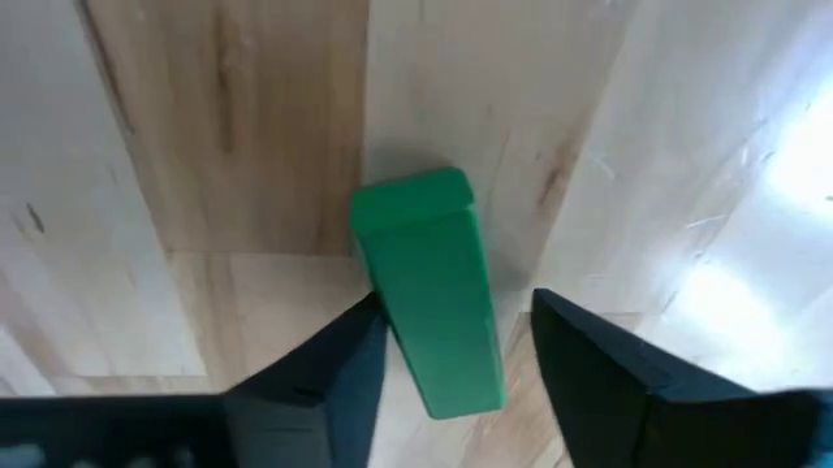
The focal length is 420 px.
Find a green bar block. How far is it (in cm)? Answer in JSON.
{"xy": [411, 213], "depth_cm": 7.8}
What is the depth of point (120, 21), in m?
0.06
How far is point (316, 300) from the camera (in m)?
0.11
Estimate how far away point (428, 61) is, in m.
0.07
